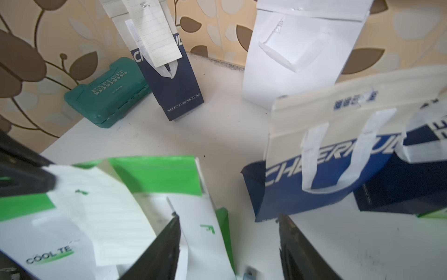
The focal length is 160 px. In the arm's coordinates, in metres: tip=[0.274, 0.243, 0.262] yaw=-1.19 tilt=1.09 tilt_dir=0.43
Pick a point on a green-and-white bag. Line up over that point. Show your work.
Green-and-white bag: pixel (155, 174)
Going straight down, the gripper lands at: (238, 249)
Gap right in the image ≈ -0.061 m
Gap up in the image ≈ 0.036 m
Image right, in the arm's axes = (cos(yaw), sin(yaw)) = (cos(-1.19), sin(-1.19)) = (0.372, -0.928)
Image up, in the arm's axes = (-sin(yaw), cos(yaw)) = (0.928, 0.372)
Move = gap right × image right + gap up × image up = -0.061 × (0.372, -0.928) + 0.036 × (0.928, 0.372) = (0.011, 0.070) m
New position = tip + move = (0.274, 0.243) + (0.011, 0.070) = (0.285, 0.313) m
Length of the move = √(0.011² + 0.070²) = 0.071 m
Lined up to begin with (within 0.02 m)? 0.071 ≥ 0.02, so no
